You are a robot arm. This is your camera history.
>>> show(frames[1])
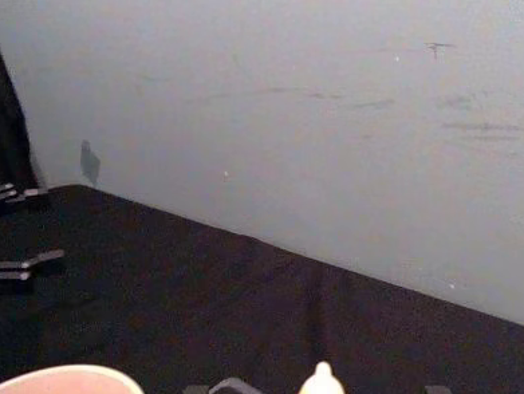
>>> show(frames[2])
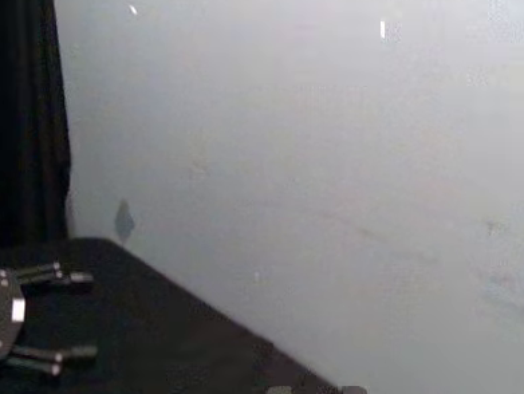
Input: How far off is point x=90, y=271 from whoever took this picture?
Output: 80.3 centimeters
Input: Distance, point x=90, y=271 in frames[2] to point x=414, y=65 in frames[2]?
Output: 57.4 centimeters
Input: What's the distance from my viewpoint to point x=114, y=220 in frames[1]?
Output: 75.0 centimeters
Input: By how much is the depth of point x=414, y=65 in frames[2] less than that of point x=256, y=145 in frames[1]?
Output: 14.2 centimeters
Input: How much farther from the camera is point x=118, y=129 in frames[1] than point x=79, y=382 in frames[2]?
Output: 23.5 centimeters
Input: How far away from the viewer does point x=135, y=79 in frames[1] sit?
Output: 69.6 centimeters
